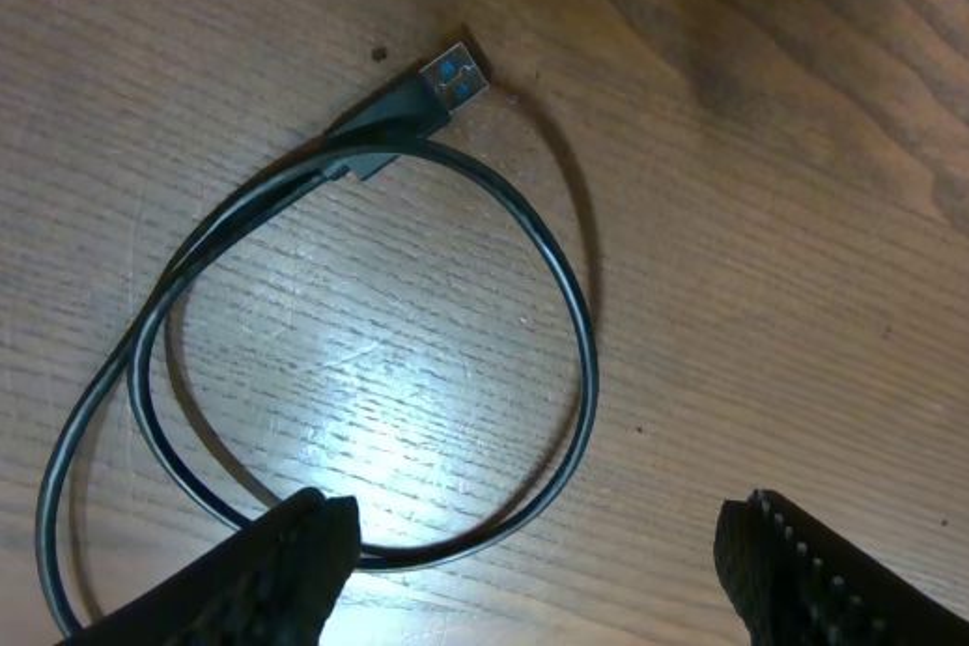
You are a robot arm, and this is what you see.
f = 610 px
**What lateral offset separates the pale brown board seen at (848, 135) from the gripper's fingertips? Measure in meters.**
right: 0.086

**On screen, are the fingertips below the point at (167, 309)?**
yes

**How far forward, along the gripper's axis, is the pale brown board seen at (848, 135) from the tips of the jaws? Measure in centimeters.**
10.1

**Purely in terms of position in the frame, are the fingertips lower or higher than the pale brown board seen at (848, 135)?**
lower

